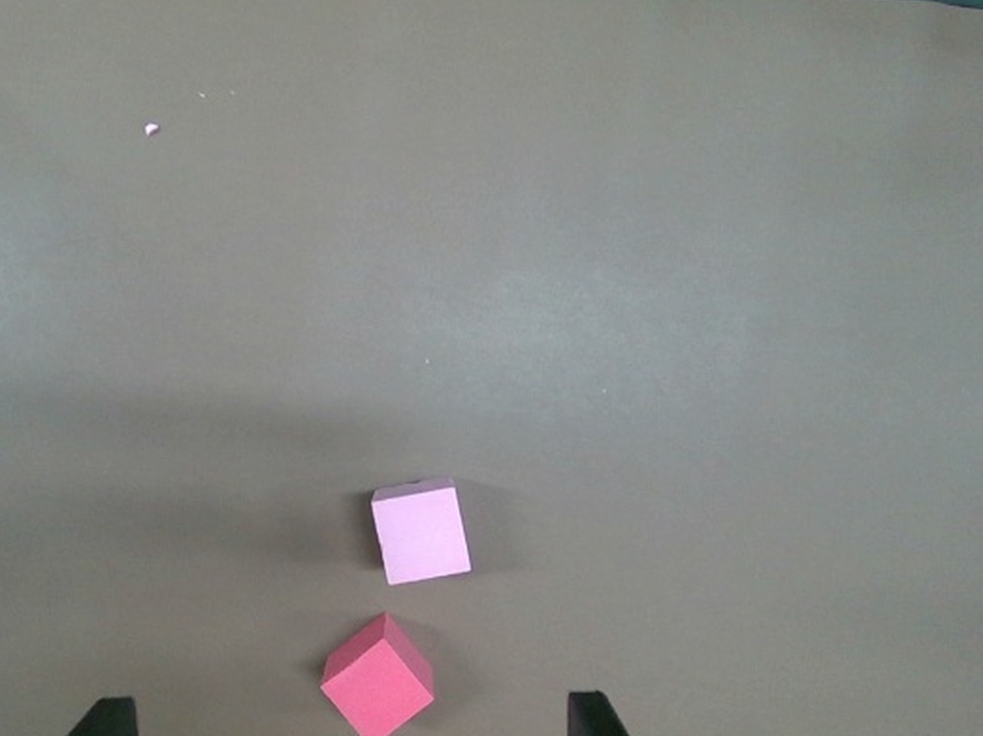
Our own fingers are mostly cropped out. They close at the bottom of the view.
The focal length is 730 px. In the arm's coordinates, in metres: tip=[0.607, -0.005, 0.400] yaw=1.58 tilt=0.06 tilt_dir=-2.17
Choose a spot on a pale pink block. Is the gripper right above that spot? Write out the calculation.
Pale pink block: at (418, 518)
Where the gripper would land: (409, 471)
Gap right in the picture: about 0.008 m
Gap up in the picture: about -0.025 m
Picture right, in the arm's axes = (cos(yaw), sin(yaw)) = (cos(1.58), sin(1.58)) = (-0.009, 1.000)
Picture up, in the arm's axes = (-sin(yaw), cos(yaw)) = (-1.000, -0.009)
Move = gap right * picture right + gap up * picture up = 0.008 * (-0.009, 1.000) + (-0.025) * (-1.000, -0.009) = (0.025, 0.008) m
Goal = tip + move = (0.607, -0.005) + (0.025, 0.008) = (0.632, 0.003) m
Length of the move = sqrt(0.025^2 + 0.008^2) = 0.026 m
Lined up (within 0.02 m)? 0.026 >= 0.02, so no
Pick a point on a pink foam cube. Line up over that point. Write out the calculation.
Pink foam cube: at (375, 678)
Where the gripper would land: (409, 471)
Gap right in the picture: about -0.023 m
Gap up in the picture: about -0.141 m
Picture right, in the arm's axes = (cos(yaw), sin(yaw)) = (cos(1.58), sin(1.58)) = (-0.009, 1.000)
Picture up, in the arm's axes = (-sin(yaw), cos(yaw)) = (-1.000, -0.009)
Move = gap right * picture right + gap up * picture up = -0.023 * (-0.009, 1.000) + (-0.141) * (-1.000, -0.009) = (0.141, -0.022) m
Goal = tip + move = (0.607, -0.005) + (0.141, -0.022) = (0.748, -0.027) m
Length of the move = sqrt(0.141^2 + (-0.022)^2) = 0.143 m
Lined up before moving (within 0.02 m)? 0.143 >= 0.02, so no
